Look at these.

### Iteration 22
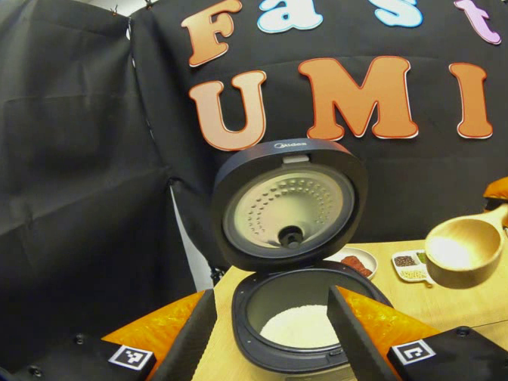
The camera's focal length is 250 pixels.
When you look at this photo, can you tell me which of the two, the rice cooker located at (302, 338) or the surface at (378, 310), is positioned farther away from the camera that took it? rice cooker located at (302, 338)
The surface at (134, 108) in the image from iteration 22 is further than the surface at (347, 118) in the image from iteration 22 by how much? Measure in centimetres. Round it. 20
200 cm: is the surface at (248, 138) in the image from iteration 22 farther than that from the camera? no

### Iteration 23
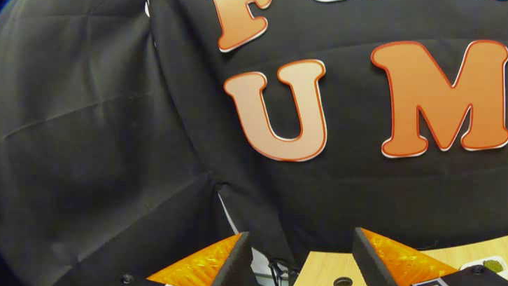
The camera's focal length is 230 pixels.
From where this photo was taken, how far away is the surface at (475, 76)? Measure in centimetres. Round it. 28
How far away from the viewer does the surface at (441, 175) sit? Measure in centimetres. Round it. 41
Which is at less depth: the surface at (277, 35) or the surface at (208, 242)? surface at (277, 35)
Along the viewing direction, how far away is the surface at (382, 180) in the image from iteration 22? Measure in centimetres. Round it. 69
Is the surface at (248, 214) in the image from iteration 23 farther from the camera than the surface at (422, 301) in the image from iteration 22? yes
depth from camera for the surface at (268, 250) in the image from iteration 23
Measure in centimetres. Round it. 95
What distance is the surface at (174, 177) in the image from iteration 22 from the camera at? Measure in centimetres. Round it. 101
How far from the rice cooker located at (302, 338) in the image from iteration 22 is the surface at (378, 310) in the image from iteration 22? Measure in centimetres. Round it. 33
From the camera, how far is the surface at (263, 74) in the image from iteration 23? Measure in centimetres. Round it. 59
